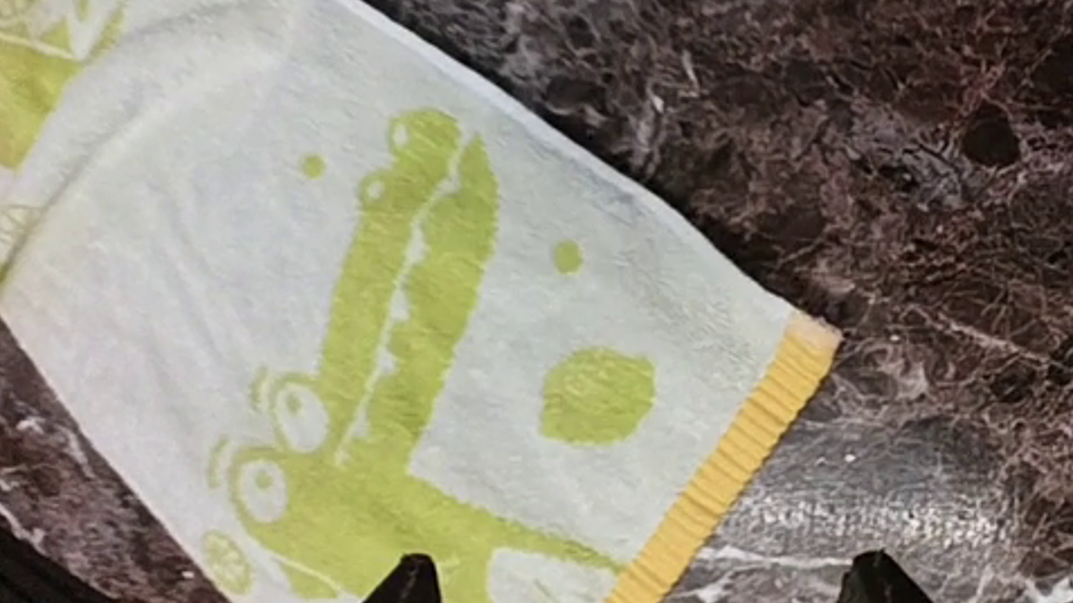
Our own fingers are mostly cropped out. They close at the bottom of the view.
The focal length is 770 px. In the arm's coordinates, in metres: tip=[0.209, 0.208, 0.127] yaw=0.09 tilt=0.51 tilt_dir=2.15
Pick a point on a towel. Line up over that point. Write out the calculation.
Towel: at (358, 320)
Spot straight below the gripper: (751, 397)
Offset right in the image ≈ -0.128 m
Offset up in the image ≈ 0.015 m
Image right, in the arm's axes = (cos(yaw), sin(yaw)) = (cos(0.09), sin(0.09)) = (0.996, 0.090)
Image up, in the arm's axes = (-sin(yaw), cos(yaw)) = (-0.090, 0.996)
Move = offset right · image right + offset up · image up = -0.128 · (0.996, 0.090) + 0.015 · (-0.090, 0.996) = (-0.129, 0.003) m
Goal = tip + move = (0.209, 0.208) + (-0.129, 0.003) = (0.080, 0.211) m
Distance to move = √((-0.129)² + 0.003²) = 0.129 m
Lined up before moving (within 0.02 m)? 0.129 ≥ 0.02, so no
